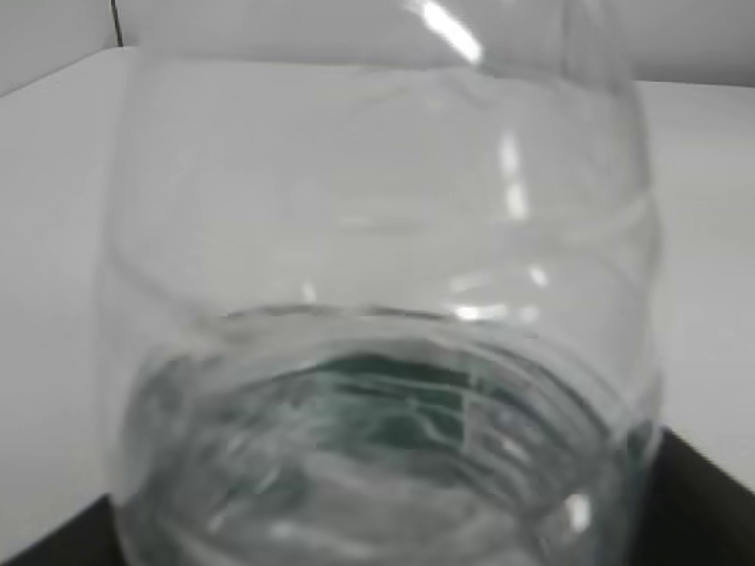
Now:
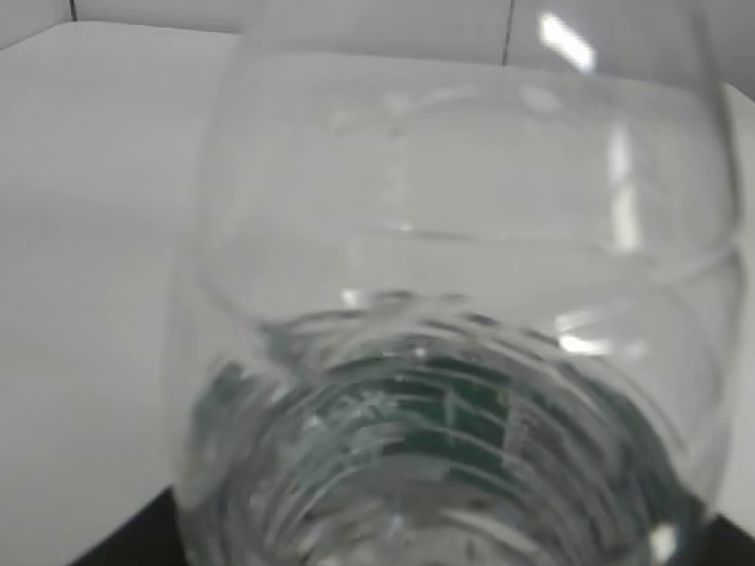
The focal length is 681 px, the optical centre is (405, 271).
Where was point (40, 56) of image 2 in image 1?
[75, 85]
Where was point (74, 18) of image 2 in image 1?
[119, 44]
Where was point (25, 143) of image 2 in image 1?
[34, 185]
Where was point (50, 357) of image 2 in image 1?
out of view
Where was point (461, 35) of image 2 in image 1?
[517, 48]
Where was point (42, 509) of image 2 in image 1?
out of view
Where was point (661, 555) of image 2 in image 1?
on the gripper
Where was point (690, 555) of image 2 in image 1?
on the gripper
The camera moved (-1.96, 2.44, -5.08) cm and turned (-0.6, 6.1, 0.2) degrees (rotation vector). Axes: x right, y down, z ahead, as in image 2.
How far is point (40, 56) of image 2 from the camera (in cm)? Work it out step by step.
Same point in image 1: (75, 85)
Lens distortion: small
With the camera's turn undone = (75, 85) rotated by (0.6, -6.1, -0.2) degrees = (-22, 67)
Disparity in x = -22 - 40 = -62 px
Pixels from centre = -22 - 405 = -427 px
Depth = (focal length * move right - pixels from centre * move ahead) / disparity = (681 * (-1.96) - (-427) * (-5.08)) / (-62) = (-1334.76 - 2169.16) / (-62) = -3503.92 / (-62) = 56.5 cm
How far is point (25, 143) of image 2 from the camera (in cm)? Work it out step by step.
Same point in image 1: (34, 185)
Lens distortion: small
With the camera's turn undone = (34, 185) rotated by (0.6, -6.1, -0.2) degrees = (-67, 173)
Disparity in x = -67 - 25 = -92 px
Pixels from centre = -67 - 405 = -472 px
Depth = (focal length * move right - pixels from centre * move ahead) / disparity = (681 * (-1.96) - (-472) * (-5.08)) / (-92) = (-1334.76 - 2397.76) / (-92) = -3732.52 / (-92) = 40.6 cm
